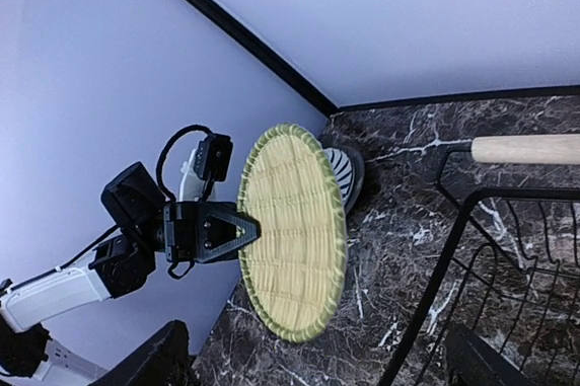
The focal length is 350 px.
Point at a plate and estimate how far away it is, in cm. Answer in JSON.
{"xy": [292, 229], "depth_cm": 27.6}
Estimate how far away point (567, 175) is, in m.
0.338
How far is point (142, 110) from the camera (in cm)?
65.4
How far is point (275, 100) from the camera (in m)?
0.826
